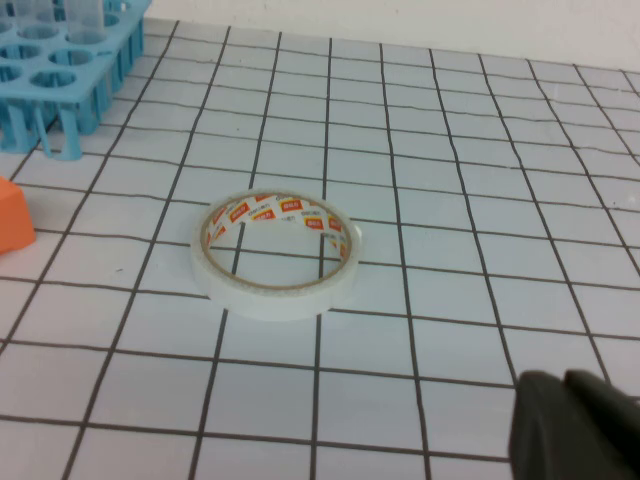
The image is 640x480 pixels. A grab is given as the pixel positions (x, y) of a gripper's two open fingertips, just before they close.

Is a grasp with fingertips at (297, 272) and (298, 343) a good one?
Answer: Yes

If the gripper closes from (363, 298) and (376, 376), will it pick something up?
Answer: No

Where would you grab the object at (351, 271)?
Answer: [[320, 259], [377, 264]]

